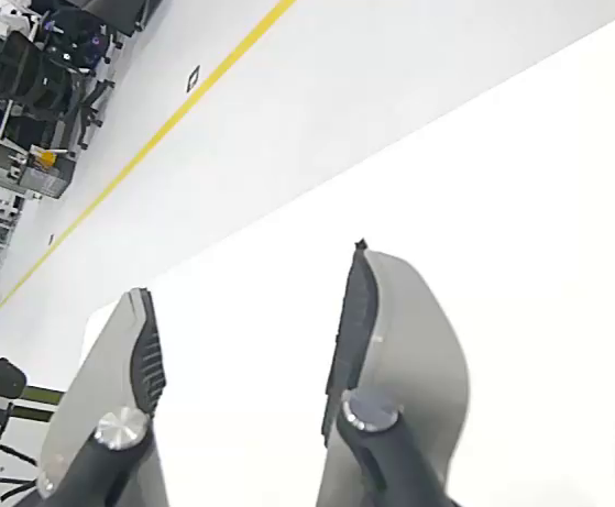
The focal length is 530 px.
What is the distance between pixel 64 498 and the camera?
70 millimetres

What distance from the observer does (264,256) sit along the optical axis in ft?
1.593

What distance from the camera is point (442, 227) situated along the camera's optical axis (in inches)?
13.21

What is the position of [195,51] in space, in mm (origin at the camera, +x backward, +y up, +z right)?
(-2443, 937, -526)

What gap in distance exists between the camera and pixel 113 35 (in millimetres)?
3462

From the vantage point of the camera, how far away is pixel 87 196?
3.031 m

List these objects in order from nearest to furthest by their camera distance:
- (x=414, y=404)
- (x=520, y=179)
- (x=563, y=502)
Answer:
(x=414, y=404) → (x=563, y=502) → (x=520, y=179)

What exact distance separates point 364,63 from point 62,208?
2656 mm

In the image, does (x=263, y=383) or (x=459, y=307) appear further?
(x=263, y=383)

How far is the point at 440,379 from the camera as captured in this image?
0.095 metres

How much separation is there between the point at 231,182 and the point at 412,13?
77.0 cm

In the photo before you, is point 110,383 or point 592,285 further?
point 592,285

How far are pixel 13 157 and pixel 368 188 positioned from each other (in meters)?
3.645

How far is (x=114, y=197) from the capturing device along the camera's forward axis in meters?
2.679

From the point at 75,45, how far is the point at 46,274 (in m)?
1.481

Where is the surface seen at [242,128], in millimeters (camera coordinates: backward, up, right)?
(-1891, 448, -239)

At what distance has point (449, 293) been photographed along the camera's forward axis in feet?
1.040

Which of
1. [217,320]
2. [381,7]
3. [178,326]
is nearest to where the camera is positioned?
[217,320]

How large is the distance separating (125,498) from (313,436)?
0.309m

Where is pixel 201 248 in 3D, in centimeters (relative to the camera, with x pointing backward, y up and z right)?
(-182.0, 2.2, -37.5)

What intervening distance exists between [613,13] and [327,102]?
771 millimetres

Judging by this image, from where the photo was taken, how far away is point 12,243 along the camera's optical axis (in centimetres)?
426.0
